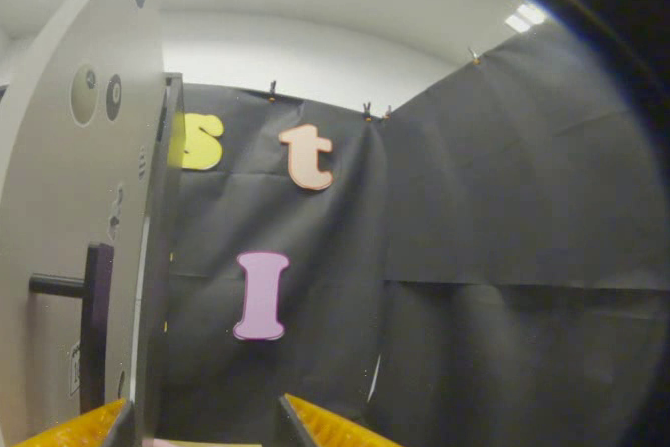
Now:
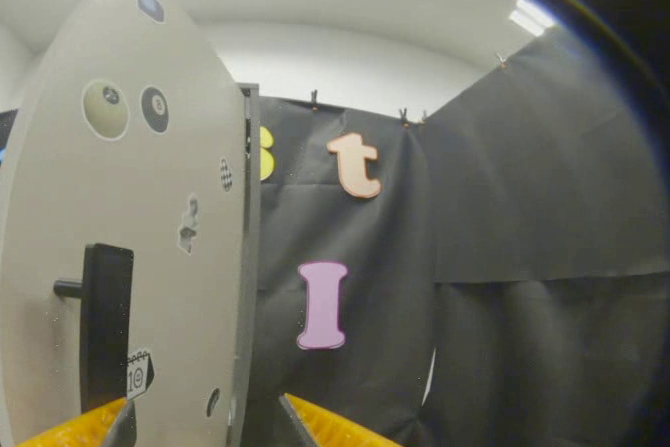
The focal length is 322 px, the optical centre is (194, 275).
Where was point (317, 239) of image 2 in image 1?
[261, 230]
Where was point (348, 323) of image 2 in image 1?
[289, 316]
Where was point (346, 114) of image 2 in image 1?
[304, 105]
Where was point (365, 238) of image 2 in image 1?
[312, 231]
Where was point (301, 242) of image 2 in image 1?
[244, 232]
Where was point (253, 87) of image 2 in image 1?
[176, 76]
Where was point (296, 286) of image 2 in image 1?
[235, 276]
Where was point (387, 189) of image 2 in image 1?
[339, 182]
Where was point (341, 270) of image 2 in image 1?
[283, 262]
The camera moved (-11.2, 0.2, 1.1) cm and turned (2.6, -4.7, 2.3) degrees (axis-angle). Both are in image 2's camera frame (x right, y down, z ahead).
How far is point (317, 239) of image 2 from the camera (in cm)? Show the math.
In image 1: (261, 230)
Lens distortion: too large to triangulate
Estimated depth ≈ 96.5 cm
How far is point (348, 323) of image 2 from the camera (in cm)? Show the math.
In image 1: (289, 316)
Lens distortion: too large to triangulate
Estimated depth ≈ 93.7 cm
